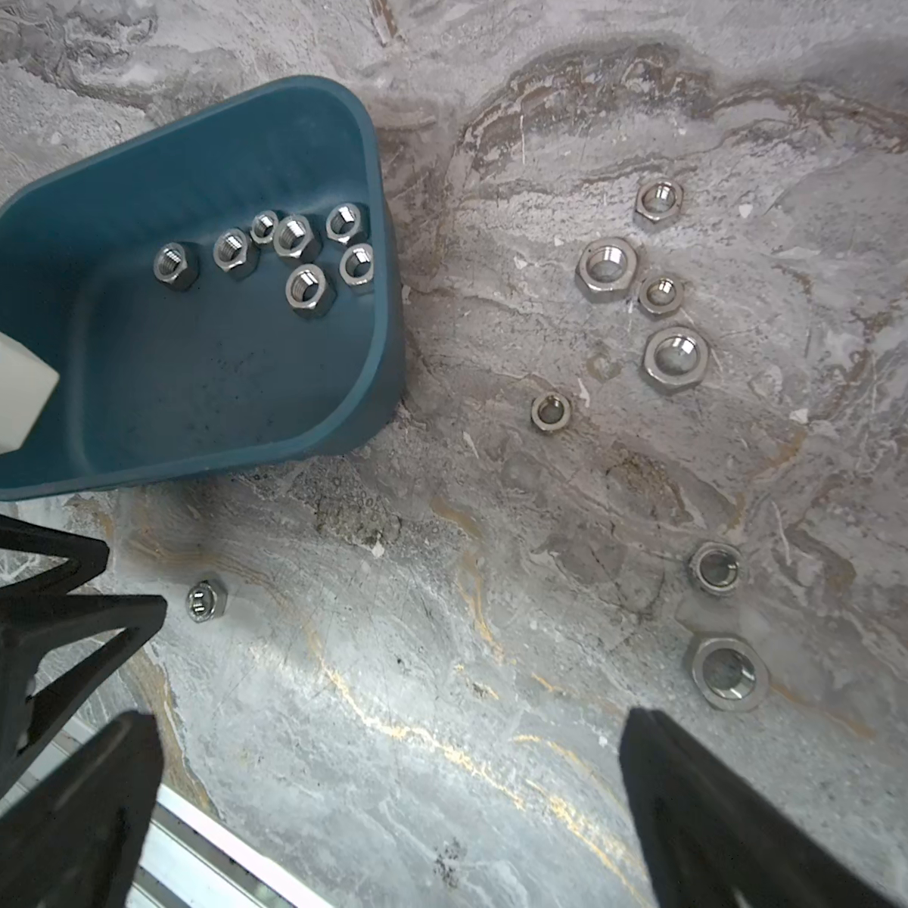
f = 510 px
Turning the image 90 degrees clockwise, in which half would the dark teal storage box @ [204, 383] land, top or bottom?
Top
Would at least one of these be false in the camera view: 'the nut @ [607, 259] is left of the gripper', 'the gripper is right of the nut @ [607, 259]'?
Yes
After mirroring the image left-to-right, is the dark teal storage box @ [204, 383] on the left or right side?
Right
